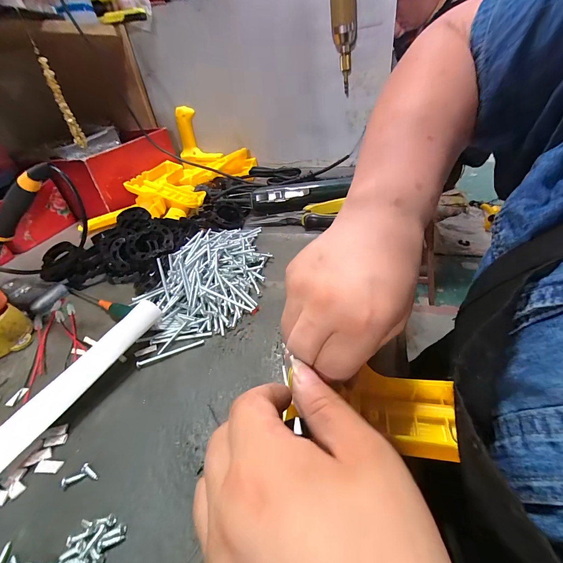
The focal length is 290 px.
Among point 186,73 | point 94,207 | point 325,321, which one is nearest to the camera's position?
point 325,321

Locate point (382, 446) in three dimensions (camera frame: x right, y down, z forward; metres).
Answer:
(0.041, 0.068, 0.122)

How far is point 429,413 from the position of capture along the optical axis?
19.8 centimetres

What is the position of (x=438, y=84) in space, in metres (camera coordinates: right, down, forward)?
(0.122, -0.153, 0.229)

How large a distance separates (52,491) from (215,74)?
31.81 inches

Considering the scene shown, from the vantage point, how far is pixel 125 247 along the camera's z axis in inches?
15.05

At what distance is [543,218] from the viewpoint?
0.552 ft

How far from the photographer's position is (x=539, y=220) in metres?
0.170

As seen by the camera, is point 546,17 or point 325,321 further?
point 546,17

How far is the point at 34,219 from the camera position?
1.750ft

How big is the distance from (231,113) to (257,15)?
0.224m

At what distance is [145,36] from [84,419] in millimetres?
749

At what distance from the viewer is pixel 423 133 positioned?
212mm

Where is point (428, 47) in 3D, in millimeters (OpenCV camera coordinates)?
(121, -194, 243)

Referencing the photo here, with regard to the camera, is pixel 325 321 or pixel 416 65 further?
pixel 416 65

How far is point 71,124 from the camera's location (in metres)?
0.505

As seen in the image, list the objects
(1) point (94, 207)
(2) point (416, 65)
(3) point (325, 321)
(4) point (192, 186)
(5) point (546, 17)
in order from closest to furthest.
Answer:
(3) point (325, 321)
(5) point (546, 17)
(2) point (416, 65)
(1) point (94, 207)
(4) point (192, 186)

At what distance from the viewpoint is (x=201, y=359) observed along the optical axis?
0.264 meters

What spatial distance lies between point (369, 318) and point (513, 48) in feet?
0.719

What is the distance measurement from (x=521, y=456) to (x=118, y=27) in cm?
88.7

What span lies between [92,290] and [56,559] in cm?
28.7

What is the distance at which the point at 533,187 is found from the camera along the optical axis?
0.175 meters

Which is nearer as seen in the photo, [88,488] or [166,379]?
[88,488]
